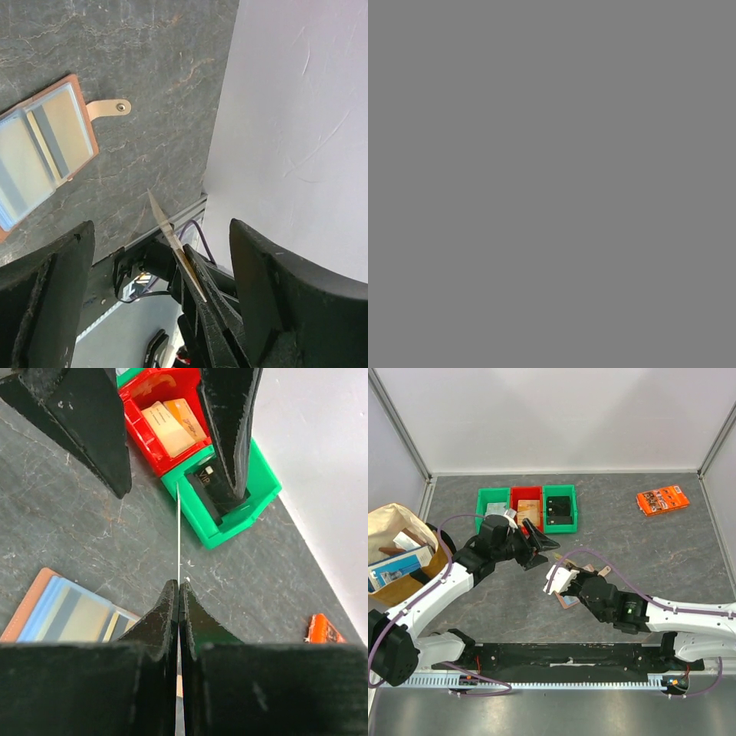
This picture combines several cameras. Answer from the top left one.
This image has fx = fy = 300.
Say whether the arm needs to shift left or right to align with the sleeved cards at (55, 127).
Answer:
left
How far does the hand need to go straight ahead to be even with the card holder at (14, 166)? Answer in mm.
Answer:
113mm
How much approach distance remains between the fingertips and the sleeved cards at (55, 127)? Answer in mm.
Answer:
164mm
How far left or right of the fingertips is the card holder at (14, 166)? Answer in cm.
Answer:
left by 13.8cm
